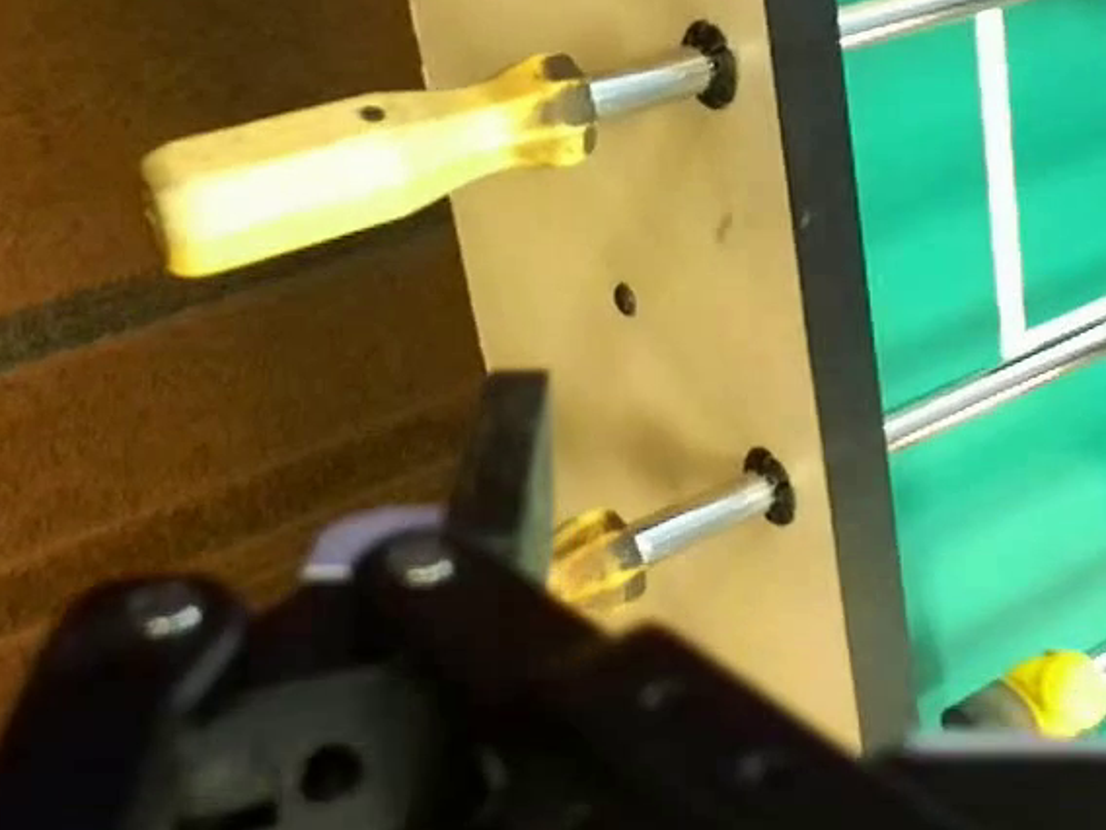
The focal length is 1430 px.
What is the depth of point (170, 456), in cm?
126.9
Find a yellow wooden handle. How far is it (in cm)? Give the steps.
Pixel: (277, 184)
Edges: (152, 218), (592, 108)
Size in the image = sqrt((592 - 152)^2 + (218 - 108)^2) = 454 px
Actual size: about 12.4 cm
Distance from the camera = focal length * actual size / size in the image = 1430 * 12.4 / 454 = 39.1 cm
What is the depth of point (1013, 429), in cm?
68.7
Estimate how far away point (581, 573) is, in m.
0.45
